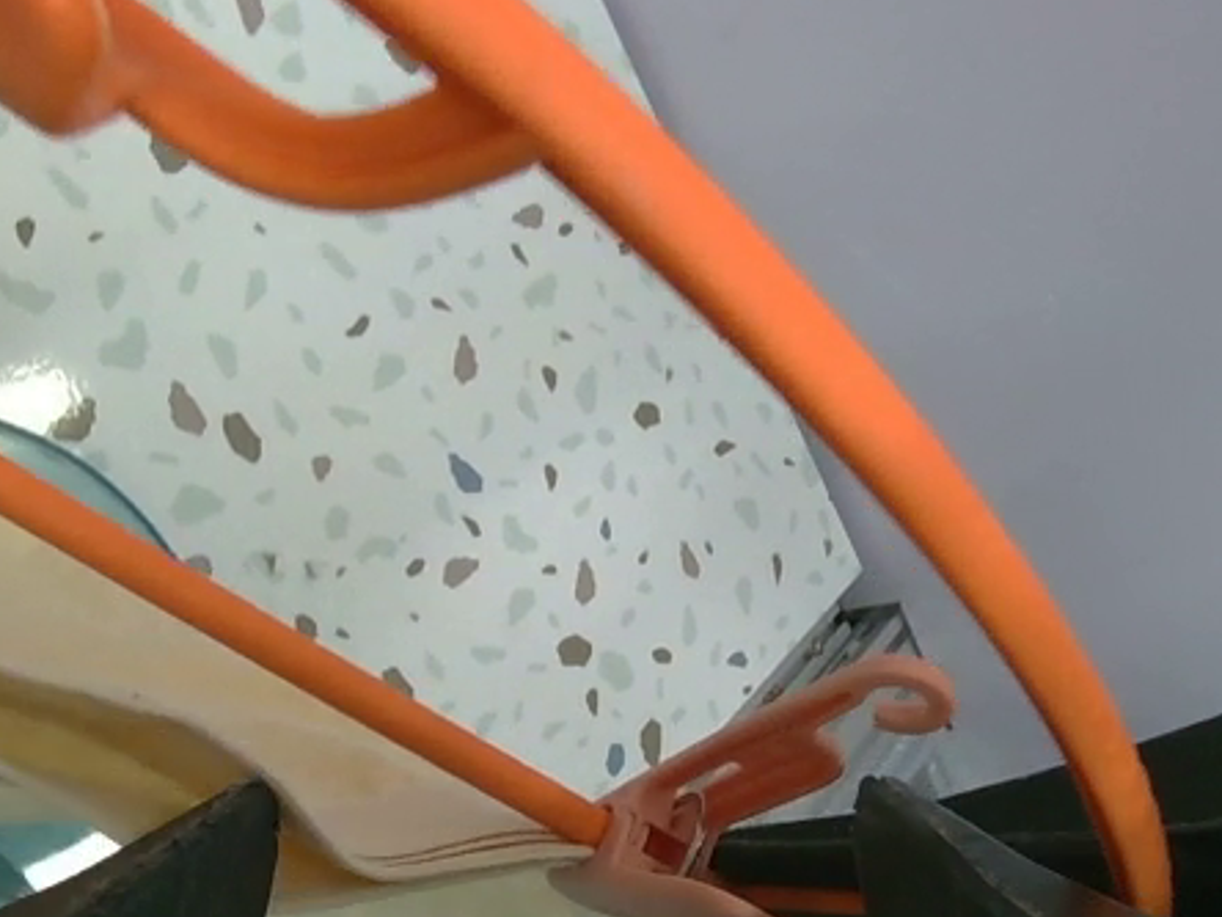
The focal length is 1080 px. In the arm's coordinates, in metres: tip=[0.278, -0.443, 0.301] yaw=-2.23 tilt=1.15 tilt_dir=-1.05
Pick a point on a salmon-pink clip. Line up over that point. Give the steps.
Salmon-pink clip: at (777, 755)
Spot straight below the gripper: (513, 797)
Gap right in the image ≈ 0.018 m
Gap up in the image ≈ 0.006 m
Image right, in the arm's axes = (cos(yaw), sin(yaw)) = (cos(-2.23), sin(-2.23)) = (-0.612, -0.790)
Image up, in the arm's axes = (-sin(yaw), cos(yaw)) = (0.790, -0.612)
Move = gap right · image right + gap up · image up = 0.018 · (-0.612, -0.790) + 0.006 · (0.790, -0.612) = (-0.006, -0.018) m
New position = tip + move = (0.278, -0.443) + (-0.006, -0.018) = (0.272, -0.461) m
Distance to move = √((-0.006)² + (-0.018)²) = 0.019 m
Lined up before moving (within 0.02 m)? 0.019 < 0.02, so yes
